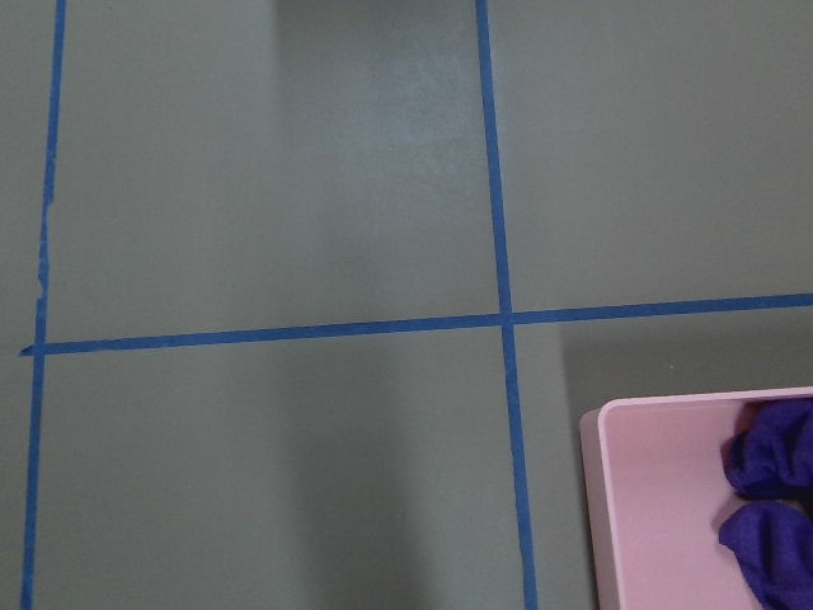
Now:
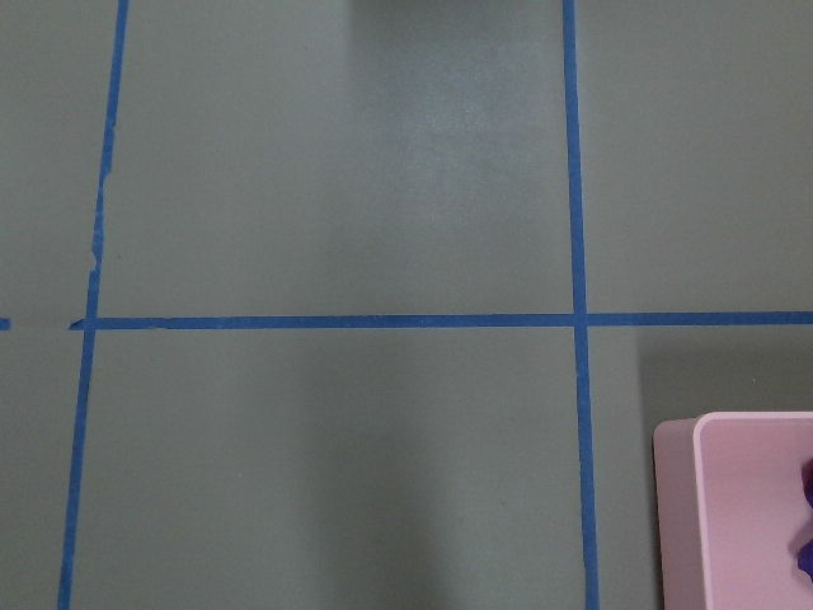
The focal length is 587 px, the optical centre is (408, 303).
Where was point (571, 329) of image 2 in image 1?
[498, 329]
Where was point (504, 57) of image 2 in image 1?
[425, 73]
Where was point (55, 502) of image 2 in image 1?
[13, 524]
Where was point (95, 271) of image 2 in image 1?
[42, 298]
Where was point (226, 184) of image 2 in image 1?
[164, 208]
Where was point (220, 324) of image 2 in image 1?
[164, 343]
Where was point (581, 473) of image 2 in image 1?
[513, 465]
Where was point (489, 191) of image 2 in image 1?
[415, 201]
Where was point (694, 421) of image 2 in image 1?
[599, 410]
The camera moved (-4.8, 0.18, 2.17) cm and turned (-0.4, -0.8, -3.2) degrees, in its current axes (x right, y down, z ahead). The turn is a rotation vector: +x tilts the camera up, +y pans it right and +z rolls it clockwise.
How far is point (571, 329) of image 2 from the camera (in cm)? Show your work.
In image 1: (498, 329)
Lens distortion: small
Without the rotation = (498, 329) rotated by (0.4, 0.8, 3.2) degrees = (505, 330)
Shift in x = 505 − 571 = -66 px
Pixels from centre = 505 − 408 = 97 px
Depth = (focal length × move right − pixels from centre × move ahead) / shift = (587 × (-4.8) − 97 × 2.17) / (-66) = (-2817.6 − 210.49) / (-66) = -3028.09 / (-66) = 45.9 cm
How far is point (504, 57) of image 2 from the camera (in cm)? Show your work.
In image 1: (425, 73)
Lens distortion: small
Without the rotation = (425, 73) rotated by (0.4, 0.8, 3.2) degrees = (446, 70)
Shift in x = 446 − 504 = -58 px
Pixels from centre = 446 − 408 = 38 px
Depth = (focal length × move right − pixels from centre × move ahead) / shift = (587 × (-4.8) − 38 × 2.17) / (-58) = (-2817.6 − 82.46) / (-58) = -2900.06 / (-58) = 50.0 cm
